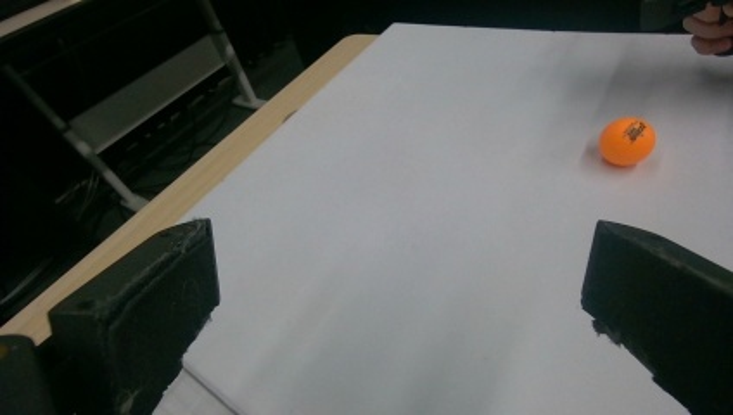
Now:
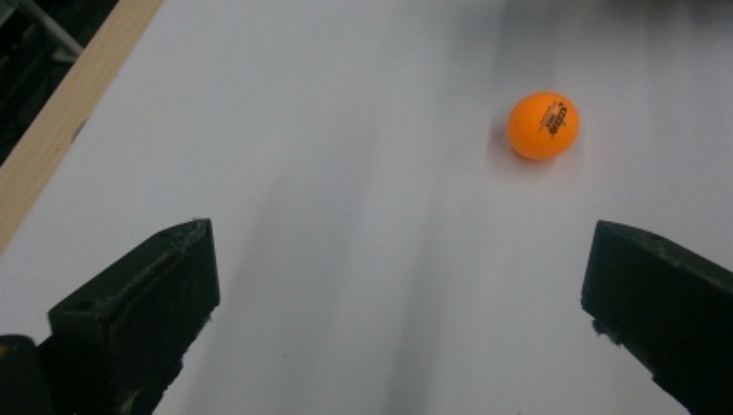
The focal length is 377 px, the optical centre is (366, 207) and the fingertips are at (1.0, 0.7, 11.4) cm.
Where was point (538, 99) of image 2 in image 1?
[624, 119]
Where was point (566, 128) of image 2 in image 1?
[643, 138]
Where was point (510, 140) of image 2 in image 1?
[600, 150]
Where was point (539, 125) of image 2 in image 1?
[623, 133]
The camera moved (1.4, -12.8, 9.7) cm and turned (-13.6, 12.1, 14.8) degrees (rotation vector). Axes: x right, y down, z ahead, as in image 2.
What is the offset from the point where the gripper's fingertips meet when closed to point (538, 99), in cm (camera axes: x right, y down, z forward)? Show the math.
Same point in image 1: (624, 119)
Lens distortion: small
Without the rotation = (624, 119) rotated by (13.6, -12.1, -14.8) degrees = (500, -21)
Disparity in y = -21 − 99 = -120 px
Pixels from centre = -21 − 207 = -228 px
Depth = (focal length × move down − pixels from centre × move ahead) / disparity = (377 × (-12.8) − (-228) × 9.7) / (-120) = (-4825.6 − (-2211.6)) / (-120) = -2614 / (-120) = 21.8 cm
Right of the camera = (x − centre x) × depth / focal length = (538 − 366) × 21.8 / 377 = 9.9 cm
Down from the camera = (y − centre y) × depth / focal length = (99 − 207) × 21.8 / 377 = -6.2 cm
Offset = (right, down, depth) − fingertips = (9.9, -6.2, 21.8) − (1.0, 0.7, 11.4) = (8.9, -6.9, 10.4) cm
Would closing now pinch that exact spot? no
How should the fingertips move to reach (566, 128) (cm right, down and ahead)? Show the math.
Same point in image 1: (643, 138)
Lens distortion: small
Without the rotation = (643, 138) rotated by (13.6, -12.1, -14.8) degrees = (519, -4)
Disparity in y = -4 − 128 = -132 px
Pixels from centre = -4 − 207 = -211 px
Depth = (focal length × move down − pixels from centre × move ahead) / disparity = (377 × (-12.8) − (-211) × 9.7) / (-132) = (-4825.6 − (-2046.7)) / (-132) = -2778.9 / (-132) = 21.1 cm
Right of the camera = (x − centre x) × depth / focal length = (566 − 366) × 21.1 / 377 = 11.2 cm
Down from the camera = (y − centre y) × depth / focal length = (128 − 207) × 21.1 / 377 = -4.4 cm
Offset = (right, down, depth) − fingertips = (11.2, -4.4, 21.1) − (1.0, 0.7, 11.4) = (10.2, -5.1, 9.7) cm
Would closing now pinch that exact spot? no
